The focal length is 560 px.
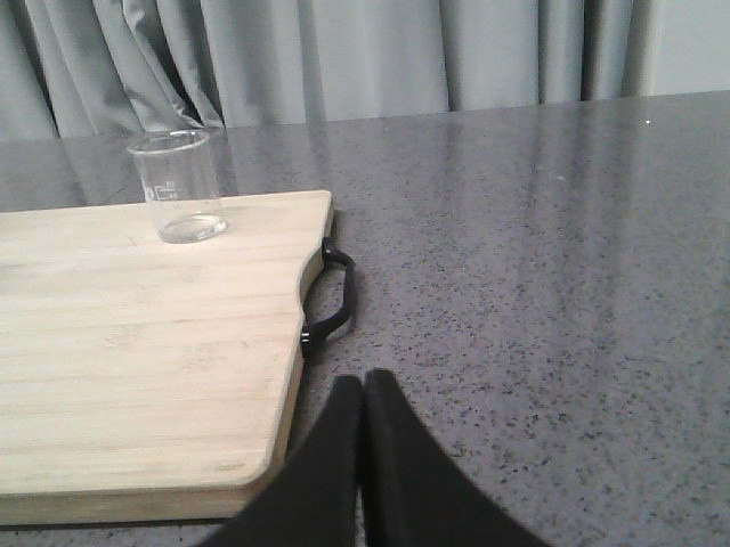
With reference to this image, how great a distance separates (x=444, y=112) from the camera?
2.325 ft

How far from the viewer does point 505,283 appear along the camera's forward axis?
31.4 cm

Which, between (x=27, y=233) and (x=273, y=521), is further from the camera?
(x=27, y=233)

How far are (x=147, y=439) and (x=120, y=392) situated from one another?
0.04 m

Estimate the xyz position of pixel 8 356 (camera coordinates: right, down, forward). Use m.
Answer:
(-0.163, 0.043, 0.255)

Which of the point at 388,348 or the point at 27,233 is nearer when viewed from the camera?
the point at 388,348

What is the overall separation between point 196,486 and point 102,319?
13.2 centimetres

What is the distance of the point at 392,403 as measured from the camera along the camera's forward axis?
97 millimetres

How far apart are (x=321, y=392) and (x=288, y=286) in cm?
6.9

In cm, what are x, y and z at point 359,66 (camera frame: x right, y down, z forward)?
(-1.2, -24.5, 70.6)

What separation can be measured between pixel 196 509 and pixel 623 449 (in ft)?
0.49

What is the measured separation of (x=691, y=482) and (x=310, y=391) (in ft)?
0.47

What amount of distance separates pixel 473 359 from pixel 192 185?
202 mm

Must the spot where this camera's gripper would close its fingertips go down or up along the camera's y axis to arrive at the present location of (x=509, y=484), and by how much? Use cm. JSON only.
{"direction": "down", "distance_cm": 4.4}

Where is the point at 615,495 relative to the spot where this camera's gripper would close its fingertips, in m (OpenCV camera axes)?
(0.080, 0.045, 0.067)

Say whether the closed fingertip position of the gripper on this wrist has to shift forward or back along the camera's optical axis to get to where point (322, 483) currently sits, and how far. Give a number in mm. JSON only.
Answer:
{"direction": "back", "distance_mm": 43}

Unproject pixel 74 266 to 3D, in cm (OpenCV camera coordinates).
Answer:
(-17.8, 0.3, 34.0)

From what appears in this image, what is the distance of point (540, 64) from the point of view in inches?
27.10

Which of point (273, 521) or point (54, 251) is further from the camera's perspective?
point (54, 251)

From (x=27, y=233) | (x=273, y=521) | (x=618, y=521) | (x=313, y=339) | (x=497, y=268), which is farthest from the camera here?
(x=27, y=233)

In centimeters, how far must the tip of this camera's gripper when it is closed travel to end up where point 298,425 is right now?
11.6

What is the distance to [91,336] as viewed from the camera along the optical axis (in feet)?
0.86

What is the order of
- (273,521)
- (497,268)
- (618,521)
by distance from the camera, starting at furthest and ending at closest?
(497,268) > (618,521) > (273,521)

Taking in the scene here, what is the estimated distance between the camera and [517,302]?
0.29 meters

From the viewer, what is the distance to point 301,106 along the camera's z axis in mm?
737

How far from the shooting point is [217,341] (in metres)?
0.25

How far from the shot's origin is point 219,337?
0.827 feet
